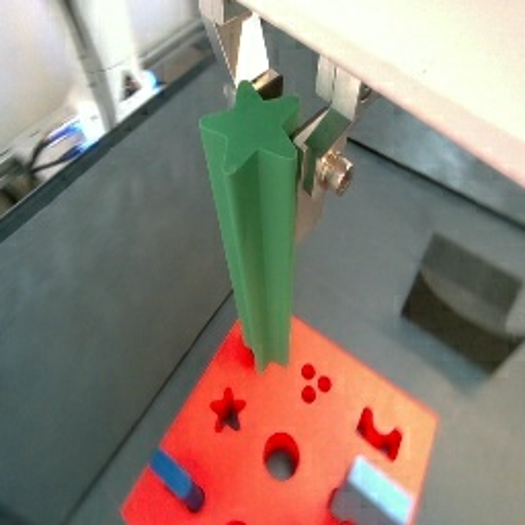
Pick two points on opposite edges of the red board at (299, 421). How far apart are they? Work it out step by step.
True size ≈ 27.2 cm
Endpoints: (175, 421), (435, 421)
Size in the image = 435 - 175 = 260 px
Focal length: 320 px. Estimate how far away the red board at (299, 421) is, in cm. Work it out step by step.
Distance from the camera = focal length * true size / size in the image = 320 * 27.2 / 260 = 33.5 cm
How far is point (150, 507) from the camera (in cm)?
30.4
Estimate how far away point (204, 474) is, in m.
0.315
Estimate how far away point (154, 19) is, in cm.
87.9
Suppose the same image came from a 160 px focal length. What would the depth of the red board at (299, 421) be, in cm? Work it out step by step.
Distance from the camera = focal length * true size / size in the image = 160 * 27.2 / 260 = 16.7 cm
